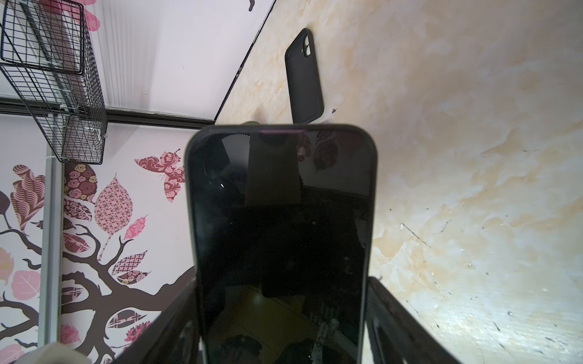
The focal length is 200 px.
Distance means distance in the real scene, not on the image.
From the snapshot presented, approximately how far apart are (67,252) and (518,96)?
880 mm

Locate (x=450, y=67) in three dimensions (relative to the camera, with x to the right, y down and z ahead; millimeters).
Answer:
(165, -97, 200)

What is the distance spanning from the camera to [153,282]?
611 millimetres

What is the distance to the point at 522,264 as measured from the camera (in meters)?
0.17

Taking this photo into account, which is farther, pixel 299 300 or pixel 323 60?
pixel 323 60

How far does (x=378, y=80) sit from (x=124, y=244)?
29.45 inches

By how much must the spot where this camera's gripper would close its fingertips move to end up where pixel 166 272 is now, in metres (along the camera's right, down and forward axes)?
(-0.361, 0.240, 0.541)

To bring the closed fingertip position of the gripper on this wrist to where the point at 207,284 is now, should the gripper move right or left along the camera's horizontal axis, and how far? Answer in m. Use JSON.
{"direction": "left", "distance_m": 0.030}

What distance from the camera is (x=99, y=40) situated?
1.583ft

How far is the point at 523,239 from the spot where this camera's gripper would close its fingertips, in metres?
0.21

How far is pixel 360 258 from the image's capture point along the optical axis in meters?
0.08

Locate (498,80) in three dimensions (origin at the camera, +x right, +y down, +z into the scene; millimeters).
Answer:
(184, -74, 174)

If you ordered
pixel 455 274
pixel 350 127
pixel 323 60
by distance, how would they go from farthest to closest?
1. pixel 323 60
2. pixel 455 274
3. pixel 350 127

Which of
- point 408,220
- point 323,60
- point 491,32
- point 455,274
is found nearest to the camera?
point 491,32

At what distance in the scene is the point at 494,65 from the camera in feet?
0.58

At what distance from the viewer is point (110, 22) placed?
453 mm

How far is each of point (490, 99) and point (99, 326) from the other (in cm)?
85.6

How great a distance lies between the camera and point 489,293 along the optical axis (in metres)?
0.18

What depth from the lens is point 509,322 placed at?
0.17 m

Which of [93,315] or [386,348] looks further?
[93,315]

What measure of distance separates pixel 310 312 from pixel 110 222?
29.08 inches

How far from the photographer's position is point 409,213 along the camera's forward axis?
0.772 feet

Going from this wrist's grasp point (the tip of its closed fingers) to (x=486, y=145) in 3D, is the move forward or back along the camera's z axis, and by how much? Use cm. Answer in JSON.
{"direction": "forward", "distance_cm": 8.7}

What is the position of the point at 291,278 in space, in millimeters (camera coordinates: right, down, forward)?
(3, 40, 82)

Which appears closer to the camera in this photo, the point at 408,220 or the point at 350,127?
the point at 350,127

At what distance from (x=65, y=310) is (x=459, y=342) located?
787mm

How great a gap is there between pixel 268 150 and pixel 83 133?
80.2cm
